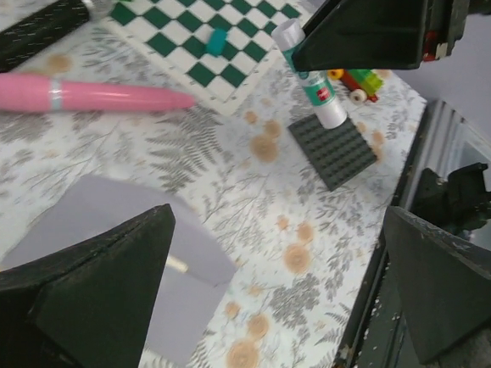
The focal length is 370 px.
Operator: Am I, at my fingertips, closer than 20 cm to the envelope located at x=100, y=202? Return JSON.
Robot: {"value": false}
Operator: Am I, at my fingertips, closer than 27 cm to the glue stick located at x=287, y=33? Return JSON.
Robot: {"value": true}
